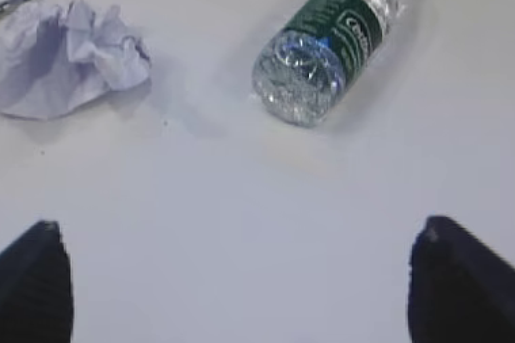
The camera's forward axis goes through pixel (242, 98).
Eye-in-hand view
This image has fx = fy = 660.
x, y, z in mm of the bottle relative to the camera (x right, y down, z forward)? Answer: (42, -18, 420)
